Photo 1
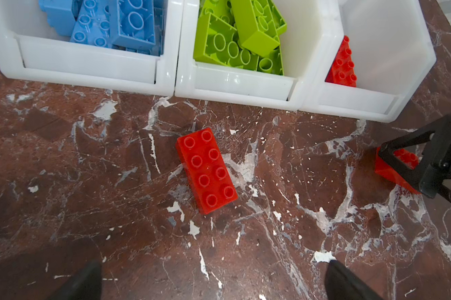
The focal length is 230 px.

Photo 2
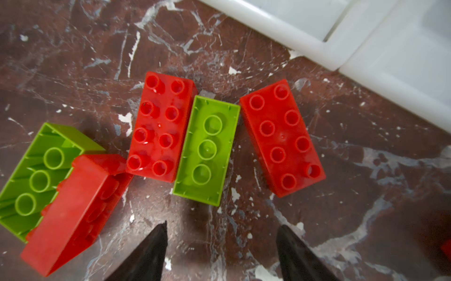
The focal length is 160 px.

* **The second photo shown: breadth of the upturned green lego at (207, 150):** 3.1 centimeters
